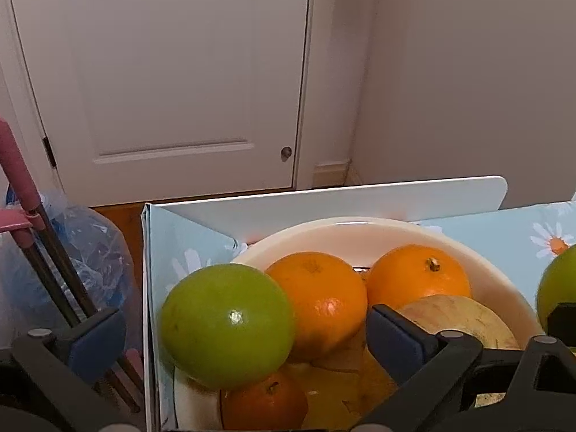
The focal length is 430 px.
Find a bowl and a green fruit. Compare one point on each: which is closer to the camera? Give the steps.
Bowl: at (499, 281), depth: about 22.2 cm
Green fruit: at (227, 326), depth: about 15.3 cm
Comparison: 15.3 < 22.2
Closer to the camera: green fruit
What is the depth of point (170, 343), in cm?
16.1
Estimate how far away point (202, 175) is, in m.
1.359
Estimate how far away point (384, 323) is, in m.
0.124
